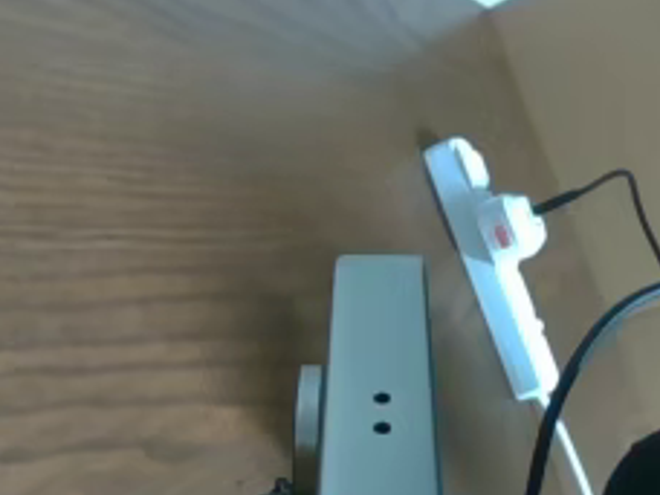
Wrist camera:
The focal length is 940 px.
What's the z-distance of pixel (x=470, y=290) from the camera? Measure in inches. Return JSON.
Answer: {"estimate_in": 27.9}
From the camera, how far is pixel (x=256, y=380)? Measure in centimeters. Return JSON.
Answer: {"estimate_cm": 42.2}
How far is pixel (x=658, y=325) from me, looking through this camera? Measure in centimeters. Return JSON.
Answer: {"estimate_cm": 106.2}
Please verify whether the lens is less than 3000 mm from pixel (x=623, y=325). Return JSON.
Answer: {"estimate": true}
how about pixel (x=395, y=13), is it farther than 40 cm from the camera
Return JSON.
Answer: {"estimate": true}
